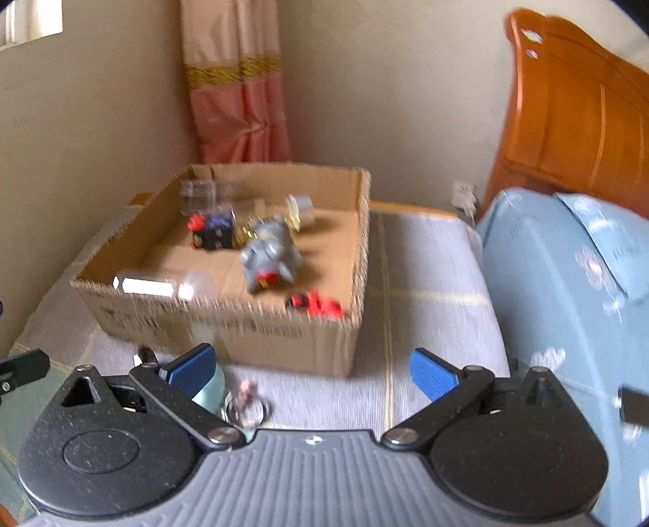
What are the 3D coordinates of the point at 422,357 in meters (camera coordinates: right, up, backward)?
(0.047, -0.034, -0.121)

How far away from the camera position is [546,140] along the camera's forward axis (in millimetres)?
615

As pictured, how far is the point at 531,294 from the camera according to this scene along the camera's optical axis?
552 millimetres

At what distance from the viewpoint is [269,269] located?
0.263 metres

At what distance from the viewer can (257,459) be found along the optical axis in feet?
0.165

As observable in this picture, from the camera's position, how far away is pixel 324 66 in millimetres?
782

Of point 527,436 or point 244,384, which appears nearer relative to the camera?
point 527,436

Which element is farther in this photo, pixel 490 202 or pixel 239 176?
pixel 490 202

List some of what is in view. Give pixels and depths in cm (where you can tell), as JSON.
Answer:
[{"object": "red toy", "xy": [321, 304], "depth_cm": 24.2}, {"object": "clear bottle", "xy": [162, 284]}, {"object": "cube toy", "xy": [215, 233], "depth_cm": 31.1}, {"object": "ringed metal trinket", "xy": [248, 405], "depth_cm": 21.8}]

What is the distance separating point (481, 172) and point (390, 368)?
97.8 cm

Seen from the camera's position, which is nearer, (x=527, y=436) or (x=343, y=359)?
(x=527, y=436)

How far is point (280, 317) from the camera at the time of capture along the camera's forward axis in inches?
7.24

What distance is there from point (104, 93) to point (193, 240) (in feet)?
1.276

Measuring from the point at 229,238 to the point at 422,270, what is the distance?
219mm

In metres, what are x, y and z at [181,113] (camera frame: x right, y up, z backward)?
(-0.336, 0.419, -0.638)

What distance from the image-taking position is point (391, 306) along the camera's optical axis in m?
0.292

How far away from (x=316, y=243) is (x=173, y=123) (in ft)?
1.837

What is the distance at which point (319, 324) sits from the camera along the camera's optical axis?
7.21 inches
